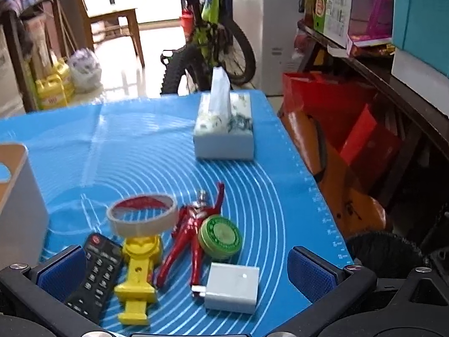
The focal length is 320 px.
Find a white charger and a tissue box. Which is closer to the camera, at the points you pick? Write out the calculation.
White charger: at (231, 290), depth ≈ 28.5 cm
Tissue box: at (231, 142), depth ≈ 46.0 cm
Compare the depths: 28.5 < 46.0
Closer to the camera: white charger
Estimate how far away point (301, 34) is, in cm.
123.5
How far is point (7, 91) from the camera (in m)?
1.12
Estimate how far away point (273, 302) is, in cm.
29.9
